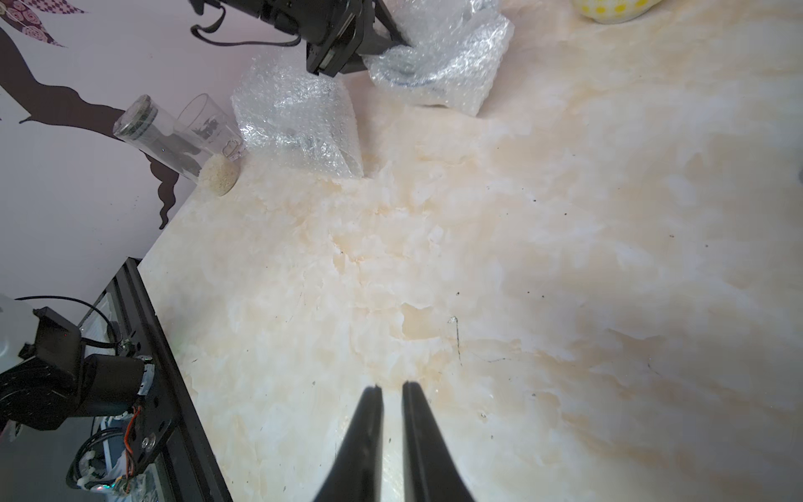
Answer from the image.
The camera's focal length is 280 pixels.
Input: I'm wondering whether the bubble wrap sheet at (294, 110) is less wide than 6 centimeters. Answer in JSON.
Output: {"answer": false}
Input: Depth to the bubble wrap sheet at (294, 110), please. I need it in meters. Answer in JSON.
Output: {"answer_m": 0.347}
